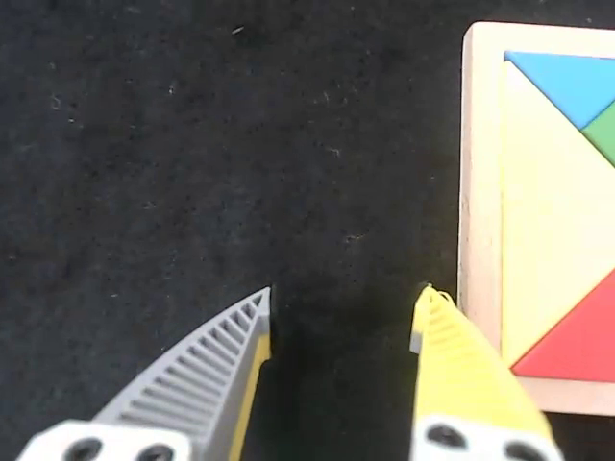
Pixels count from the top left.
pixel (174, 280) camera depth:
135 millimeters
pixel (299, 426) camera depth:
130 millimeters
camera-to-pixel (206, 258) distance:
136 millimeters
